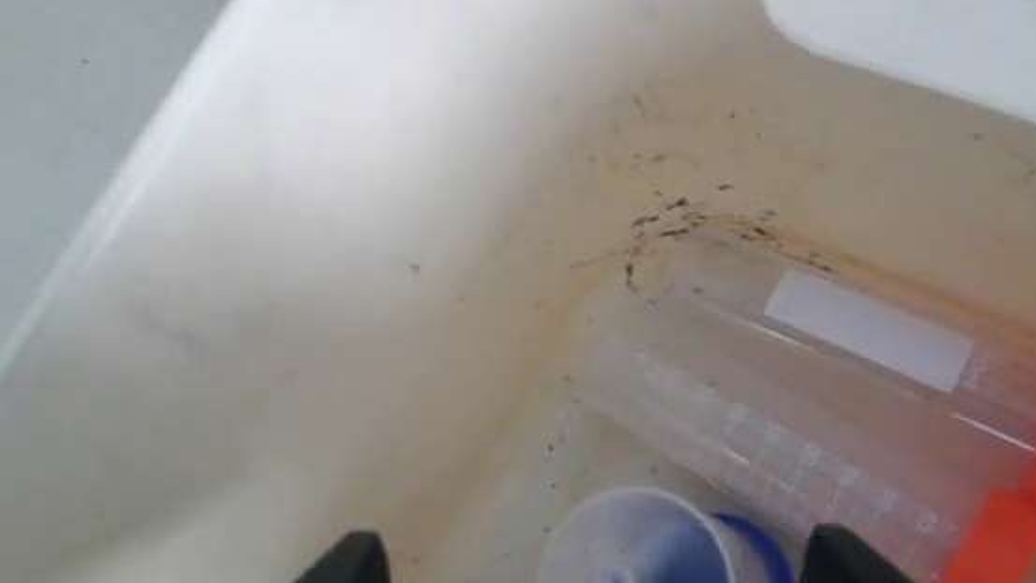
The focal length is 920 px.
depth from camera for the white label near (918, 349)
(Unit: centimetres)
22.6 centimetres, roughly.
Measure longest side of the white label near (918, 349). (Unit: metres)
0.049 metres.
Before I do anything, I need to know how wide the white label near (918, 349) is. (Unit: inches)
Probably around 0.6 inches.
